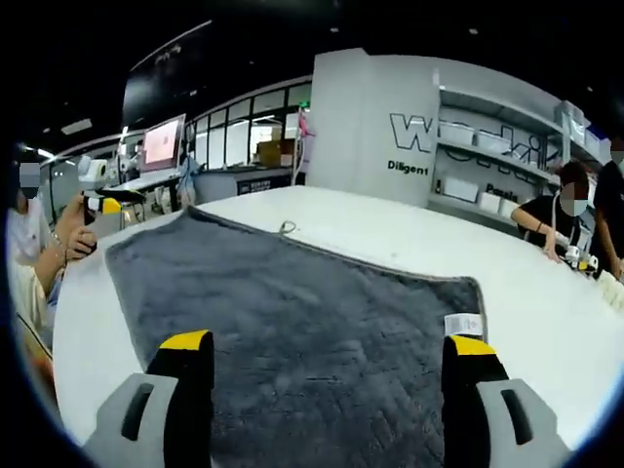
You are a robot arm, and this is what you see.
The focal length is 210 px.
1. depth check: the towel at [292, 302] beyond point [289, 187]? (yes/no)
No
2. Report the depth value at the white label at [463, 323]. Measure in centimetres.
19.6 cm
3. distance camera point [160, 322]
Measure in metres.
0.174 m
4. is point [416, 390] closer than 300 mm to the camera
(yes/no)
Yes
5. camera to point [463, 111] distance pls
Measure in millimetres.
1645 mm
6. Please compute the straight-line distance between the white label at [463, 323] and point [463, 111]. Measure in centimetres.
266.7 cm
